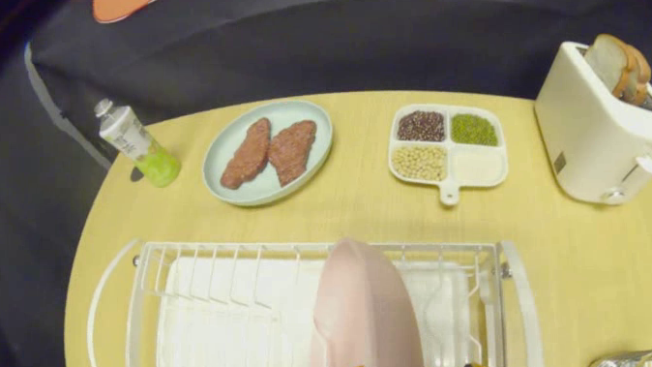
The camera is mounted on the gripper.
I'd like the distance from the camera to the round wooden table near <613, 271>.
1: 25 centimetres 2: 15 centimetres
1
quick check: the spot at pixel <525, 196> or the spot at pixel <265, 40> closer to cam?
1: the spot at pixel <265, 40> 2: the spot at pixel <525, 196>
2
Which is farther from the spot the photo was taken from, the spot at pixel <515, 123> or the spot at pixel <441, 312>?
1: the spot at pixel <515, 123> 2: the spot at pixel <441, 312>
1
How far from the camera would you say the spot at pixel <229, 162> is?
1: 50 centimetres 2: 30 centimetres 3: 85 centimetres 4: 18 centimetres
1
